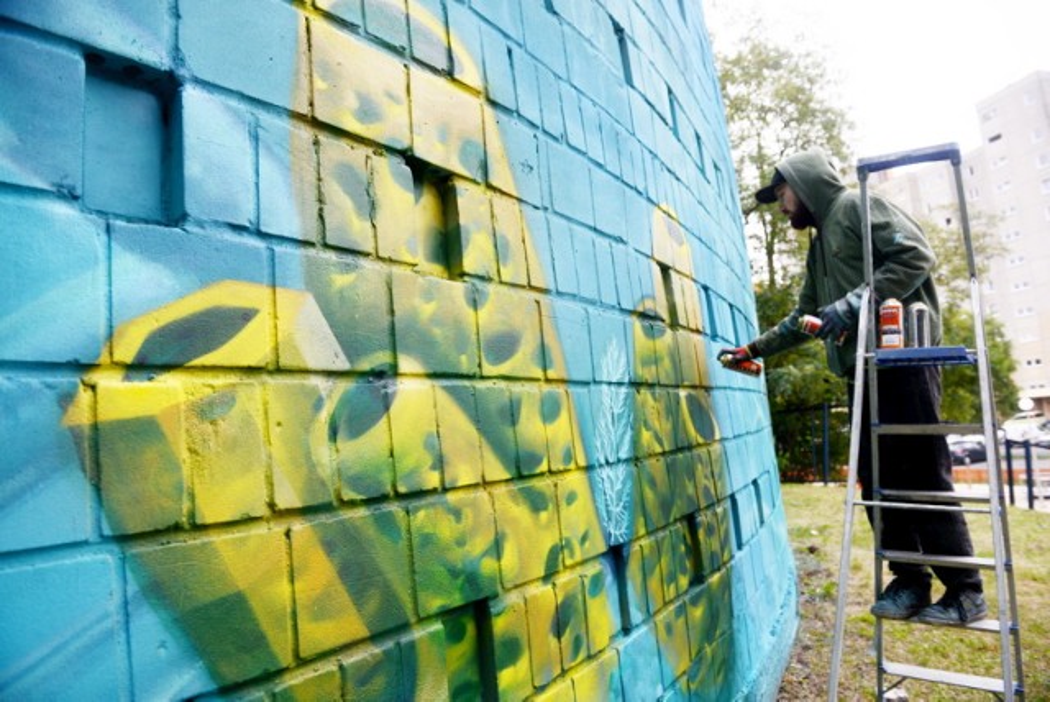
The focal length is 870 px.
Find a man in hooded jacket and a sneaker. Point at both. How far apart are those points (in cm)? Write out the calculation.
Man in hooded jacket: pixel (896, 386), depth ≈ 318.1 cm
Sneaker: pixel (955, 609), depth ≈ 296.8 cm
Offset in the image plane ≈ 76.4 cm
Depth offset = 318.1 − 296.8 = 21.3 cm
Straight-line distance = √(offset in the image plane² + depth offset²) = √(76.4² + 21.3²) = 79.3 cm
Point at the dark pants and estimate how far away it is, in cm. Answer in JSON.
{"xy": [914, 476], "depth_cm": 314.6}
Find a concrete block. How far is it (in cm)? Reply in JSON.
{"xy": [209, 612], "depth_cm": 144.9}
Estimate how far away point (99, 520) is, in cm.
137.4
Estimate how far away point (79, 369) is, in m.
1.380
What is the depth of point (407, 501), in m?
1.720
